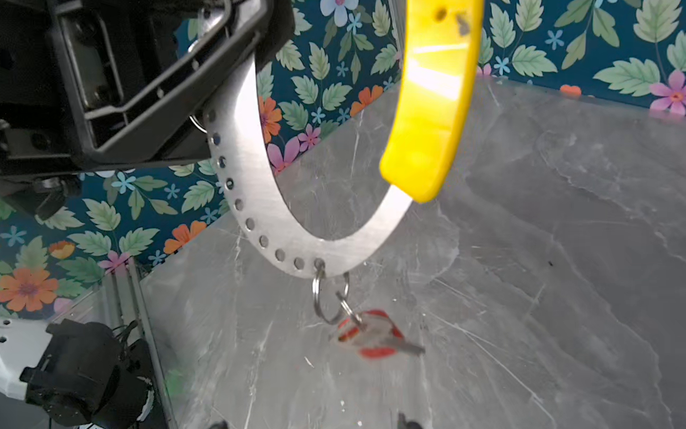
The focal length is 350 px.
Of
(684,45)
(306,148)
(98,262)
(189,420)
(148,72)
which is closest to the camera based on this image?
(148,72)

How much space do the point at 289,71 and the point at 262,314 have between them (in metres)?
0.466

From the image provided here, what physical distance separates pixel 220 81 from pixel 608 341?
1.282ft

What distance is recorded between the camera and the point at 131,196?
2.058ft

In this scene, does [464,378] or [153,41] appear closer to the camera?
[153,41]

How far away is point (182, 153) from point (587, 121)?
0.573 m

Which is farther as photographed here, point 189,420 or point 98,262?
point 98,262

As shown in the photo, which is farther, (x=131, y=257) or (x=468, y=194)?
(x=131, y=257)

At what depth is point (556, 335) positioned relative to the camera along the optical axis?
358 mm

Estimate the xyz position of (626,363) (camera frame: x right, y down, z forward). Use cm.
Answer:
(24.5, 12.4, 32.7)

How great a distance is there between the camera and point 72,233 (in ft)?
1.930

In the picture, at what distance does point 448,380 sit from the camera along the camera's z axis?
356 mm

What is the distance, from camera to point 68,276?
606 mm

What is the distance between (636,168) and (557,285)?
0.618 ft

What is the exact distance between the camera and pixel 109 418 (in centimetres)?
37.4

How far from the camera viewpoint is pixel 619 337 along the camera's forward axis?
1.124 feet

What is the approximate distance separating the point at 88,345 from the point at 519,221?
20.30 inches

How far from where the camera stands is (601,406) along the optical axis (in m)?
0.310

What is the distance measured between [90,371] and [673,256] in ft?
1.975

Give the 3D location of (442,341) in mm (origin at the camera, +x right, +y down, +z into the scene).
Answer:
(105, 129, 384)

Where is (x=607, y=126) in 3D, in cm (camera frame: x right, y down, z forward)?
(35.5, -10.9, 52.6)

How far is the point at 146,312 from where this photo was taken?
54.8cm

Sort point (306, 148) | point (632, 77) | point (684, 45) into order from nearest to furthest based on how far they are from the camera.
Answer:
point (684, 45)
point (632, 77)
point (306, 148)
